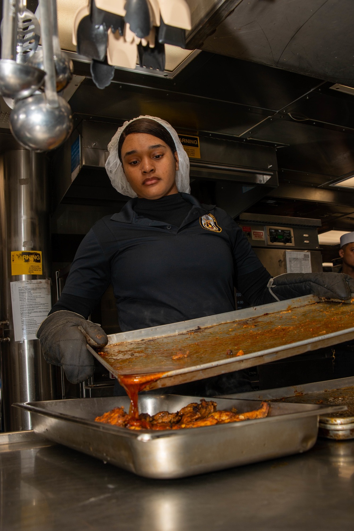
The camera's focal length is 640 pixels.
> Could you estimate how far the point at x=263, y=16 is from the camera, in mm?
1399 millimetres.
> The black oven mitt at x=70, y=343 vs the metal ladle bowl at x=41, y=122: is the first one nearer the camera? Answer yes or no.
No.
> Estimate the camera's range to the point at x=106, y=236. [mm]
1876 millimetres.
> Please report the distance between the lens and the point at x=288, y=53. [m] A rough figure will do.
1.54 metres.
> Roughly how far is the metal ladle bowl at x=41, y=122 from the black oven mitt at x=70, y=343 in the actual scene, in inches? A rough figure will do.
25 inches.
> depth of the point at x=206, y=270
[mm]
1842 millimetres.
